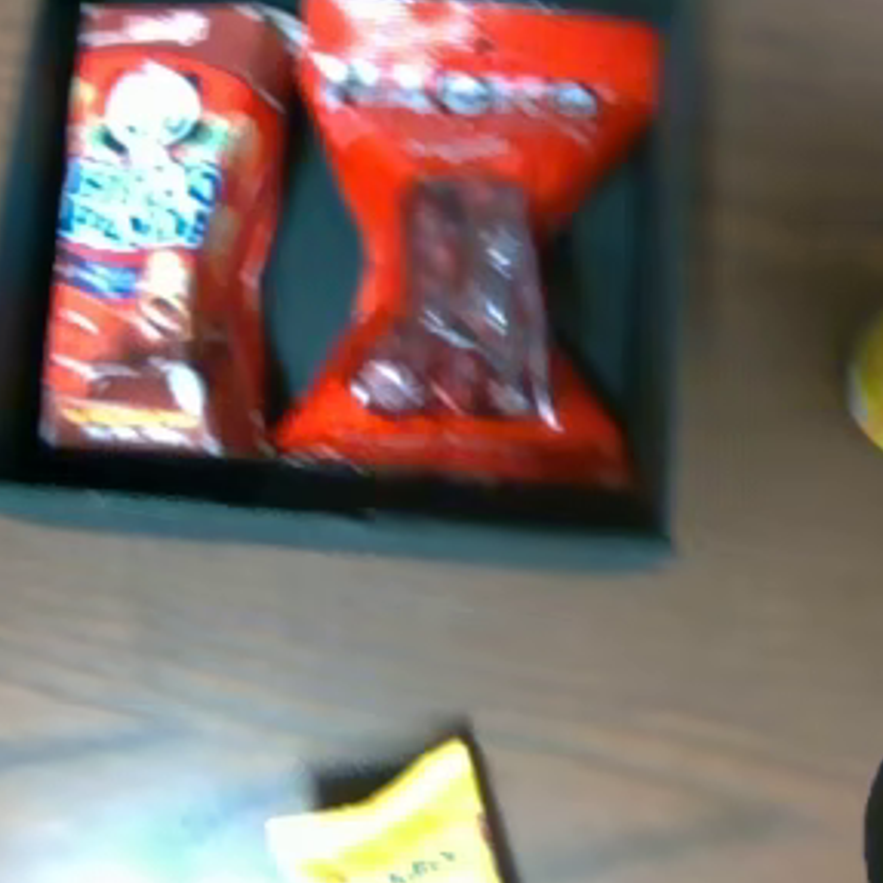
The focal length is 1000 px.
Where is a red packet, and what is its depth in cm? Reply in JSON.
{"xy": [481, 99], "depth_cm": 30.8}
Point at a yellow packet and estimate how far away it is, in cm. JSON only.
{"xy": [386, 856], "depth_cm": 29.3}
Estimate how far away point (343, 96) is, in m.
0.313
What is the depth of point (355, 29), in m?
0.313
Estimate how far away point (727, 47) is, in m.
0.363
